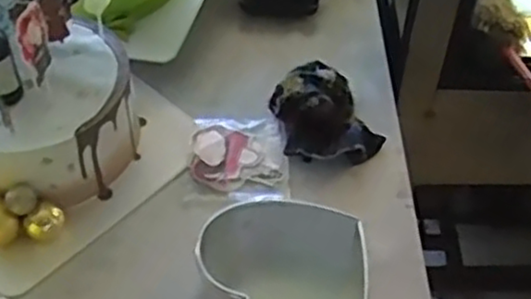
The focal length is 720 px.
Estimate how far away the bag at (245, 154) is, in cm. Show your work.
Edge pixels: (188, 164), (288, 164)
Real size ≈ 11.0 cm
Size in pixels = 288 − 188 = 100 px
Depth = focal length × real size ÷ size in pixels = 720 × 11.0 ÷ 100 = 79.2 cm
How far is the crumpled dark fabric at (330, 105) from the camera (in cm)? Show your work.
Edge pixels: (293, 67), (357, 164)
Real size ≈ 13.4 cm
Size in pixels = √((357 − 293)² + (164 − 67)²) = 116 px
Depth = focal length × real size ÷ size in pixels = 720 × 13.4 ÷ 116 = 83.2 cm
